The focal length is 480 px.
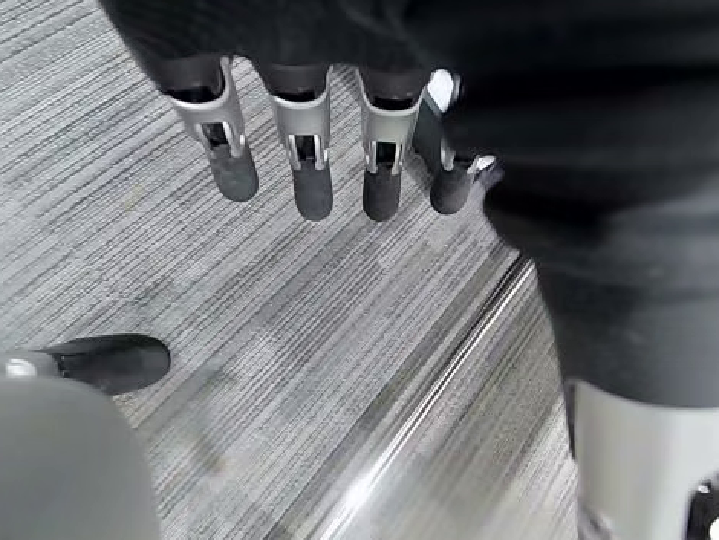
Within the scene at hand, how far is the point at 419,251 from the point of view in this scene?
62.0 centimetres

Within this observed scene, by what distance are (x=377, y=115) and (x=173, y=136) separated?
0.444 metres

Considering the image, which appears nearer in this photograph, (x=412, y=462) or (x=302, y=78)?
(x=302, y=78)

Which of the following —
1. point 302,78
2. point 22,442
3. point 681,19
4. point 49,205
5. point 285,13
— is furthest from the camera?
point 49,205

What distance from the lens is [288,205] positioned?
564 millimetres

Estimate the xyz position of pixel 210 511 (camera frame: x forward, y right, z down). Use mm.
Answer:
(498, -154, 251)

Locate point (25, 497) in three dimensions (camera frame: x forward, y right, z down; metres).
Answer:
(0.154, -0.105, 0.072)

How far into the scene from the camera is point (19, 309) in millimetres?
465

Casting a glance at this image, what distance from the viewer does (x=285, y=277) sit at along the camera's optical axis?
55.5 cm

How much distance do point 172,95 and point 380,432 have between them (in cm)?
51.4

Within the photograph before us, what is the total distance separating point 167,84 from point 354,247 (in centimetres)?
47.3

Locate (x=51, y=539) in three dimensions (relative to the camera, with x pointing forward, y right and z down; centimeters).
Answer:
(15.4, -9.7, 8.5)

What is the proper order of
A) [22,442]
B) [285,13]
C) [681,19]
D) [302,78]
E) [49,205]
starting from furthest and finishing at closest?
[49,205] > [22,442] > [302,78] > [285,13] > [681,19]

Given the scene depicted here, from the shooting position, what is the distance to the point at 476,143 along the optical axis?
0.200 feet

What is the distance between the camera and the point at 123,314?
0.495 meters

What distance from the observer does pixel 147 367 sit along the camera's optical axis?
47.9cm

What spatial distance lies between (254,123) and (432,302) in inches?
12.00

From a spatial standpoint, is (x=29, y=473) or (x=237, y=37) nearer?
(x=237, y=37)

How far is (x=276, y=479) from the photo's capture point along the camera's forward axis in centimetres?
52.6

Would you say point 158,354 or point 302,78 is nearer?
point 302,78

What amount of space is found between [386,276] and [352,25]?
0.530 metres

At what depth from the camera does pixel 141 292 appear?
1.650ft

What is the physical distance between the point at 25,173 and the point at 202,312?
211 millimetres
